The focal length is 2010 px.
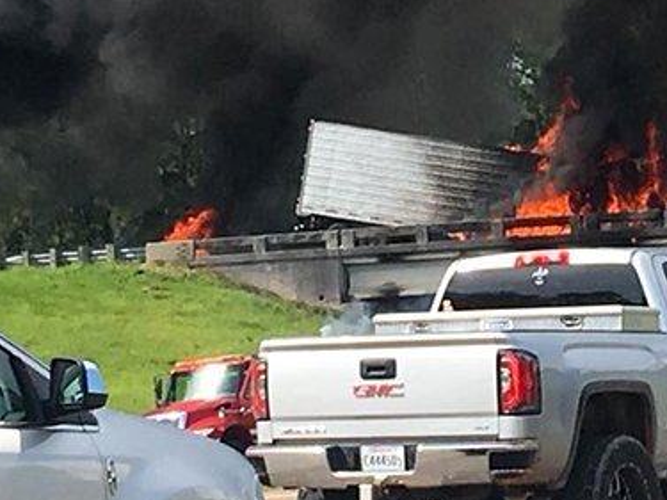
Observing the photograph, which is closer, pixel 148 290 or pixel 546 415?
pixel 546 415

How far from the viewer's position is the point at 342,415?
10674 mm

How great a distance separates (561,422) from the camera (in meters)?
10.3

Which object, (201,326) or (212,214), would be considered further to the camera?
(212,214)

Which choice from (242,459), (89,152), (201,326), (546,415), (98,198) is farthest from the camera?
(98,198)

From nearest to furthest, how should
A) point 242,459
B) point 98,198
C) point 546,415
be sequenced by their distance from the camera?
point 242,459 → point 546,415 → point 98,198

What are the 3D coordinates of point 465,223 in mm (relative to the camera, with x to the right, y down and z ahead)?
(3340, -677, 50955)

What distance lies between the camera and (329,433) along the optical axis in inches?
421

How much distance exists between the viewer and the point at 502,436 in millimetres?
10124

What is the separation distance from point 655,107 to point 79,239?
97.1 feet

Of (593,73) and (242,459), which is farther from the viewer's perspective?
(593,73)

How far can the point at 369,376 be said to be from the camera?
10570mm

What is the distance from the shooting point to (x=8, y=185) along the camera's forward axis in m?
55.5

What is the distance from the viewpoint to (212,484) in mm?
6778

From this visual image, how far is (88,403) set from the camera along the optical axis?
631 centimetres

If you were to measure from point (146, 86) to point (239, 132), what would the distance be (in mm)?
6252

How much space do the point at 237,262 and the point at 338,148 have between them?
13.1ft

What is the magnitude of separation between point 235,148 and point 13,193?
6.61m

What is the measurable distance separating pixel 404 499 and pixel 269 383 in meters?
0.97

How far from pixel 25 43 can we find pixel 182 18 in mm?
4123

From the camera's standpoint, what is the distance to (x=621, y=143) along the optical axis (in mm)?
52764

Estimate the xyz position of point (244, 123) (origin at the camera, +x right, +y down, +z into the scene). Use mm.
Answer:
(-2488, -3533, 56253)

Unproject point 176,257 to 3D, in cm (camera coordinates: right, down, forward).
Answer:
(-415, 19, 5332)
